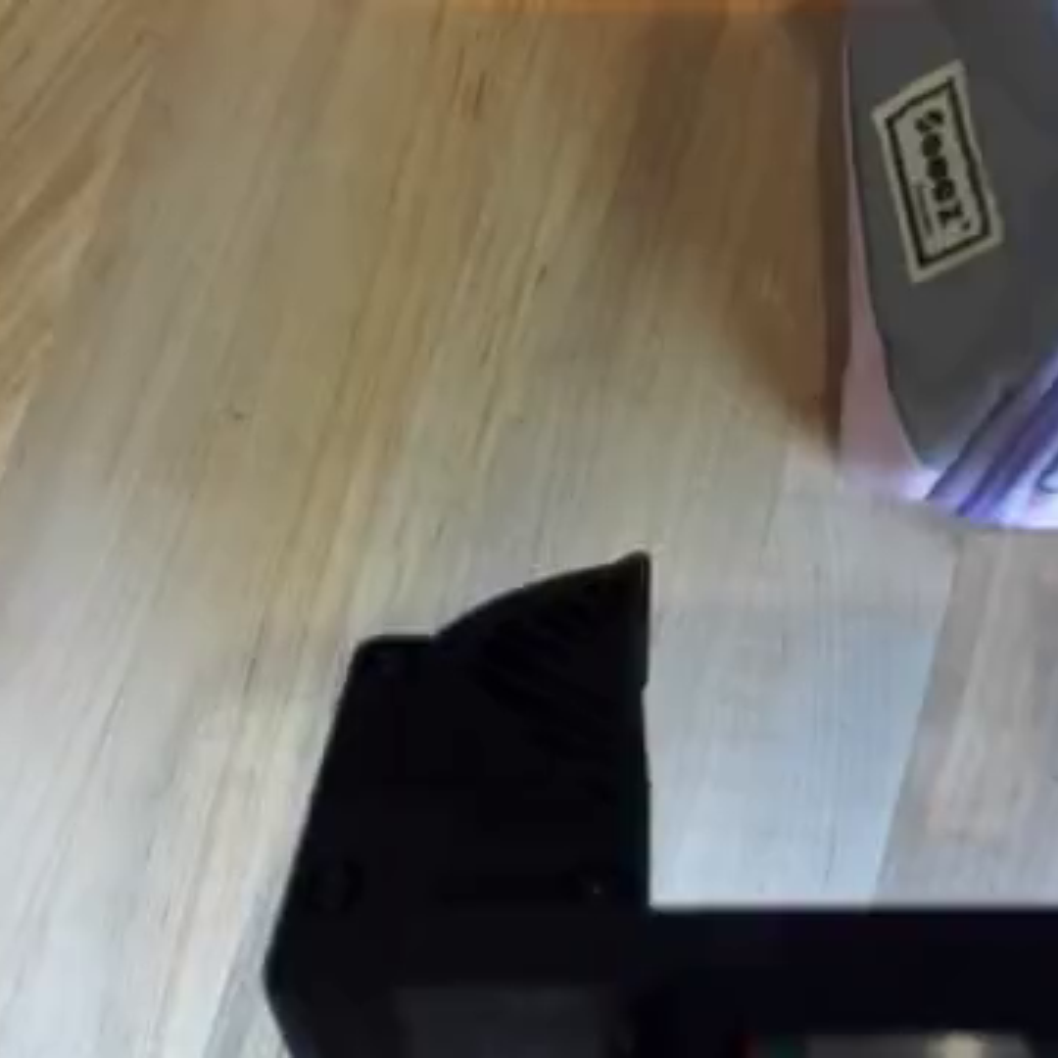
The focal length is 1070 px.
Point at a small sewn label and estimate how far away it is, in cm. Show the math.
Position in the image: (921, 119)
Endpoints: (915, 84), (959, 261)
Size in pixels = sqrt((959 - 915)^2 + (261 - 84)^2) = 182 px
Real size: about 4.0 cm
Distance = focal length * real size / size in pixels = 1070 * 4.0 / 182 = 23.5 cm
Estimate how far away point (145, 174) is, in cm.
27.5
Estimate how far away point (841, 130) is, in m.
0.276
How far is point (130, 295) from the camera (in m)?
0.270
